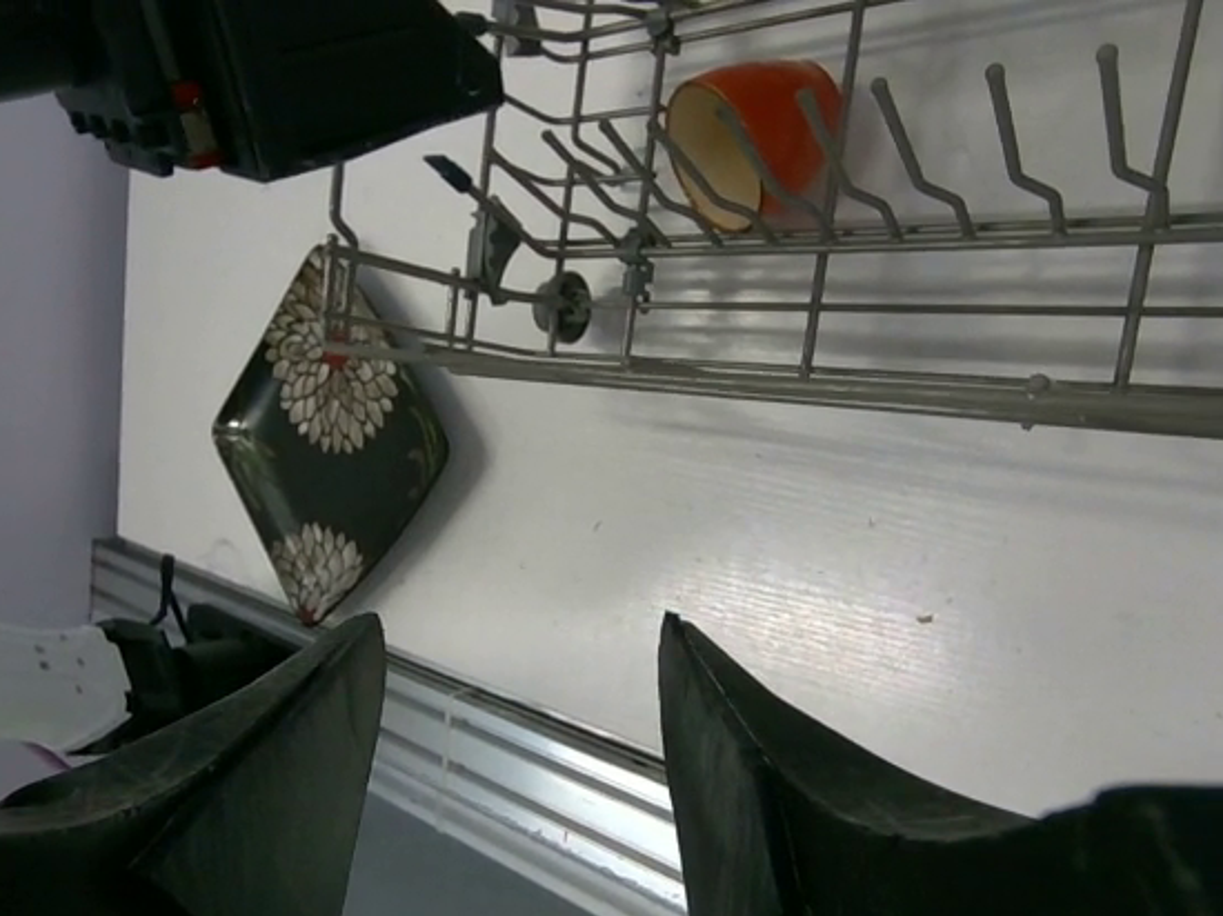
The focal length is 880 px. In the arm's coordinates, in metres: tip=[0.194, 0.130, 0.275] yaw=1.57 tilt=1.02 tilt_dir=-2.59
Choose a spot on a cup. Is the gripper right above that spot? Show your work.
Cup: at (757, 90)
Going straight down, the gripper lands at: (968, 544)
Error right in the image: about -0.066 m
Error up in the image: about 0.178 m
Image right, in the arm's axes = (cos(yaw), sin(yaw)) = (cos(1.57), sin(1.57)) = (0.001, 1.000)
Image up, in the arm's axes = (-sin(yaw), cos(yaw)) = (-1.000, 0.001)
Move = error right * image right + error up * image up = -0.066 * (0.001, 1.000) + 0.178 * (-1.000, 0.001) = (-0.178, -0.066) m
Target = tip + move = (0.194, 0.130) + (-0.178, -0.066) = (0.016, 0.064) m
Length of the move = sqrt((-0.178)^2 + (-0.066)^2) = 0.190 m
Lined up (within 0.02 m)? 0.190 >= 0.02, so no
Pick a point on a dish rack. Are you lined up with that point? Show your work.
Dish rack: at (652, 227)
Going straight down, the gripper lands at: (968, 544)
Error right in the image: about -0.129 m
Error up in the image: about 0.141 m
Image right, in the arm's axes = (cos(yaw), sin(yaw)) = (cos(1.57), sin(1.57)) = (0.001, 1.000)
Image up, in the arm's axes = (-sin(yaw), cos(yaw)) = (-1.000, 0.001)
Move = error right * image right + error up * image up = -0.129 * (0.001, 1.000) + 0.141 * (-1.000, 0.001) = (-0.141, -0.129) m
Target = tip + move = (0.194, 0.130) + (-0.141, -0.129) = (0.053, 0.001) m
Length of the move = sqrt((-0.141)^2 + (-0.129)^2) = 0.191 m
Lined up (within 0.02 m)? 0.191 >= 0.02, so no
